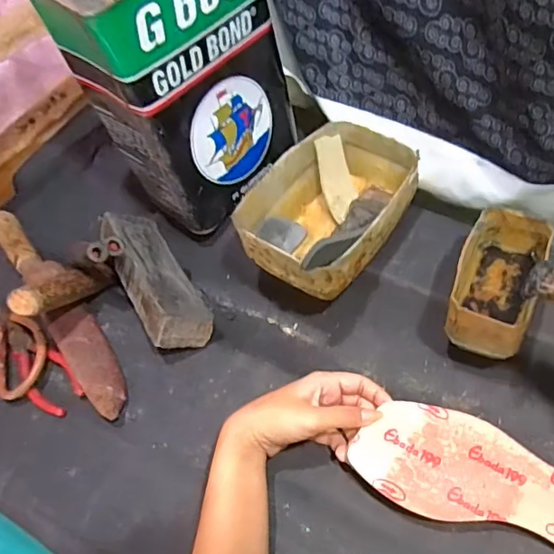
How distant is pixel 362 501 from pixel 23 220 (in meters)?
0.487

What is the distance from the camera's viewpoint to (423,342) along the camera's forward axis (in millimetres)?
499

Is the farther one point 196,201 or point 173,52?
point 196,201

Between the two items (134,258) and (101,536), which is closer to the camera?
(101,536)

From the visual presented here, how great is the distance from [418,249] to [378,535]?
0.932 feet

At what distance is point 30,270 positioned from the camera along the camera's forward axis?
57.7 centimetres

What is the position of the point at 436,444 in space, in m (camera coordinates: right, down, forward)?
(0.127, 0.133, 0.384)

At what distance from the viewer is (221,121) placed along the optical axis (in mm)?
543

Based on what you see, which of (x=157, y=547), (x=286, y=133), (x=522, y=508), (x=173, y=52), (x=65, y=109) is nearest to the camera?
(x=522, y=508)

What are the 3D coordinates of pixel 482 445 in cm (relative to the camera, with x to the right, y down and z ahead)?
(16.3, 13.4, 37.9)

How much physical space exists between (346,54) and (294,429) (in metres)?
0.527

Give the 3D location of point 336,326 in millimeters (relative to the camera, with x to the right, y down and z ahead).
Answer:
(65, 55, 544)

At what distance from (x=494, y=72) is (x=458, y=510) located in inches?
18.59

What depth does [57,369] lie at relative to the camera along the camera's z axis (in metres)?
0.536

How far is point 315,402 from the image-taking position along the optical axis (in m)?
0.409

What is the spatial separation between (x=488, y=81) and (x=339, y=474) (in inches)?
18.29

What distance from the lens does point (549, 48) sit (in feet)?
1.646

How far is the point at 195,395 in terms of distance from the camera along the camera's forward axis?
491mm

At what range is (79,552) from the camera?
425 mm

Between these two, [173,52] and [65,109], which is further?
[65,109]

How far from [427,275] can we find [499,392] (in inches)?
5.39

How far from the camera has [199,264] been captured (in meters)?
0.613

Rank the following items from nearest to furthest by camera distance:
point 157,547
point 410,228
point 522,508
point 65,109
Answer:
1. point 522,508
2. point 157,547
3. point 410,228
4. point 65,109
